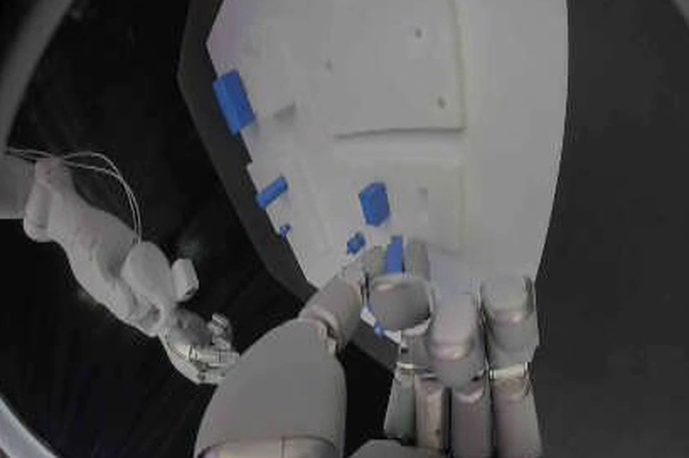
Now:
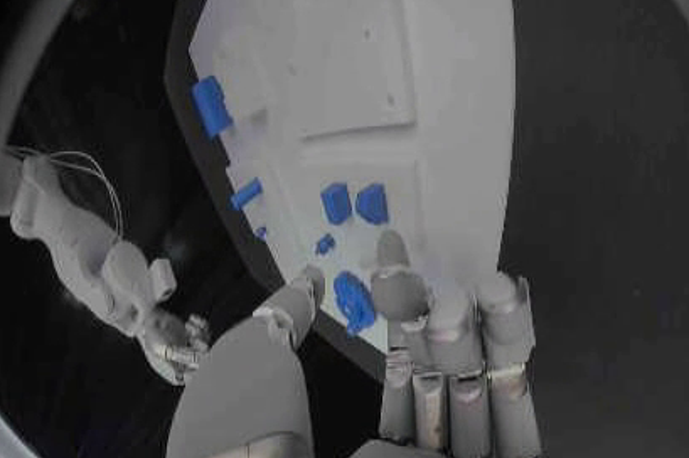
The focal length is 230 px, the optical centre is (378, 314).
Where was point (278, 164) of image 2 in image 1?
[307, 162]
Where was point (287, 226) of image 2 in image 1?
[315, 225]
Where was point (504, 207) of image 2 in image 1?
[549, 214]
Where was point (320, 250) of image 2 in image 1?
[351, 250]
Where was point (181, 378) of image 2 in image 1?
[202, 376]
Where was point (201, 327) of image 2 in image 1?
[224, 326]
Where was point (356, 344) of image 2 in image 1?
[383, 344]
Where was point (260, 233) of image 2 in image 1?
[283, 232]
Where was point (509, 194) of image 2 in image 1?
[554, 201]
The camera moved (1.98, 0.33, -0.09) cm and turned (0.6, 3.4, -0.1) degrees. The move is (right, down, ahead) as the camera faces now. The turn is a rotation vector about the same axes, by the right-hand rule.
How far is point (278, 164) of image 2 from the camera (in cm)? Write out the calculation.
Match in image 1: (307, 162)
Lens distortion: too large to triangulate
Estimated depth ≈ 20.9 cm
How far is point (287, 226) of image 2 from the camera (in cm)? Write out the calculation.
Match in image 1: (315, 225)
Lens distortion: too large to triangulate
Estimated depth ≈ 25.9 cm
